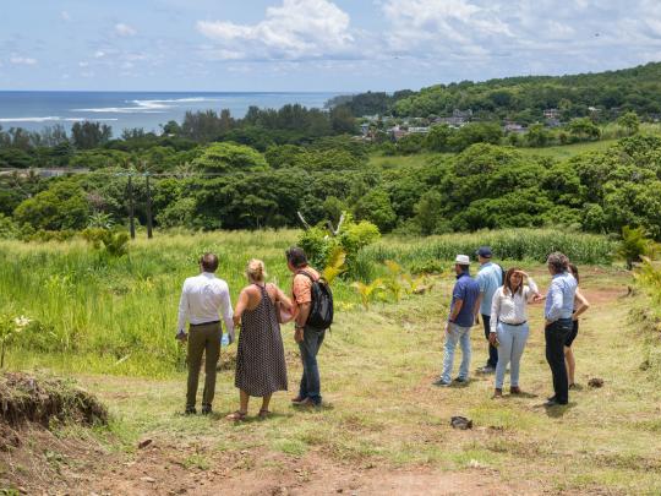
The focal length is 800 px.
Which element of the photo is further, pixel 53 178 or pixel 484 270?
pixel 53 178

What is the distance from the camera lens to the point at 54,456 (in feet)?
19.6

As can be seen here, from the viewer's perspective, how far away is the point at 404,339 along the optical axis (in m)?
13.7

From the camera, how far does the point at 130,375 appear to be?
10432 mm

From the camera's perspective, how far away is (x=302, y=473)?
20.9 feet

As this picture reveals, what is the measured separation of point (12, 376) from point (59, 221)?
54064 millimetres

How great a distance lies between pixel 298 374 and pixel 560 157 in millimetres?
57562

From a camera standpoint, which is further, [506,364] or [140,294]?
[140,294]

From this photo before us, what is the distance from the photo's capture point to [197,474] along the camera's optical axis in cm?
629

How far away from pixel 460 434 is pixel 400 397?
1761 millimetres

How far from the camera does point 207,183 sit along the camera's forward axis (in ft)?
181

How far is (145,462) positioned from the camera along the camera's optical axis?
6336 mm

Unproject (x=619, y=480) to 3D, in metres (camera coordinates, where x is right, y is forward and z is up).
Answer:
(2.21, 6.07, -1.78)

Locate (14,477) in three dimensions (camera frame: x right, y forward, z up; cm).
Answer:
(-216, 548, -156)

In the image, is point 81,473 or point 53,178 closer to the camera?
point 81,473

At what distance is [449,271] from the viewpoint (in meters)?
22.6

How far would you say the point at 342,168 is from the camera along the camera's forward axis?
73492 millimetres

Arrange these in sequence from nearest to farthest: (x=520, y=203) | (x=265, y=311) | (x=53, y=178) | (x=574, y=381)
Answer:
(x=265, y=311)
(x=574, y=381)
(x=520, y=203)
(x=53, y=178)

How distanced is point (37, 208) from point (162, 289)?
47.7 meters

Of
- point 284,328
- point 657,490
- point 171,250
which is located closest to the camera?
point 657,490

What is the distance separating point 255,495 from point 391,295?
11.9 meters

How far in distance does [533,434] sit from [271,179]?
50.4m

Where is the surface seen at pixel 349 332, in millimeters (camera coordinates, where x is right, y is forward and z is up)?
(315, 13247, -1401)
